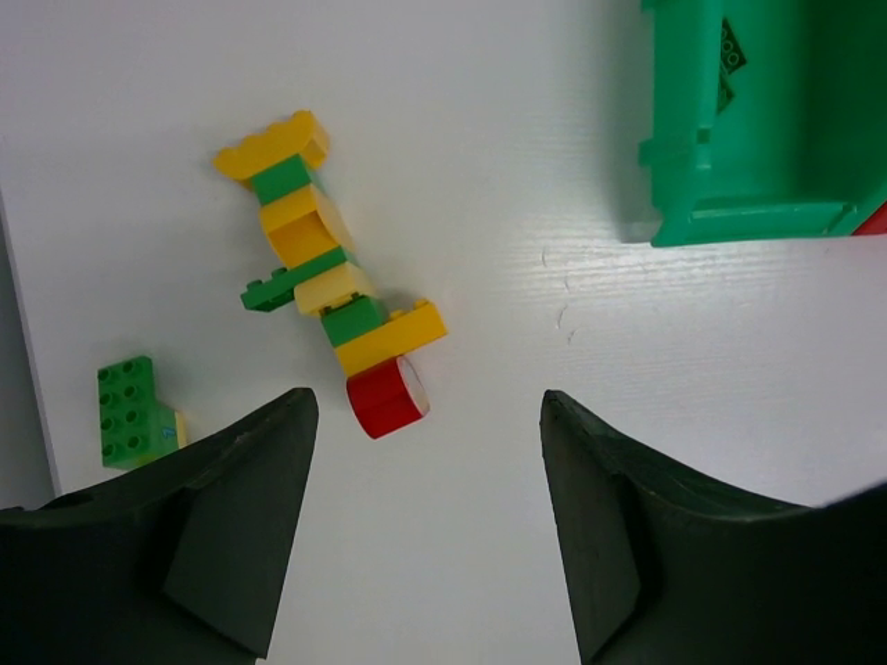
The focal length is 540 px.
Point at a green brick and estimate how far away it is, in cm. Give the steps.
Location: (264, 297)
Opposite edges: (244, 305), (348, 253)
Size in pixels = √((348 - 244)² + (305 - 253)²) = 116 px
Real size ≈ 6.5 cm
Distance from the camera = focal length · real size / size in pixels = 540 · 6.5 / 116 = 30.3 cm
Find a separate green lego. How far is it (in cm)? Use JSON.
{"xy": [143, 430], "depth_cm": 32.0}
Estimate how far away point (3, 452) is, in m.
0.397
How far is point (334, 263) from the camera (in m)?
0.293
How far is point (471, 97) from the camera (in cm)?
33.0
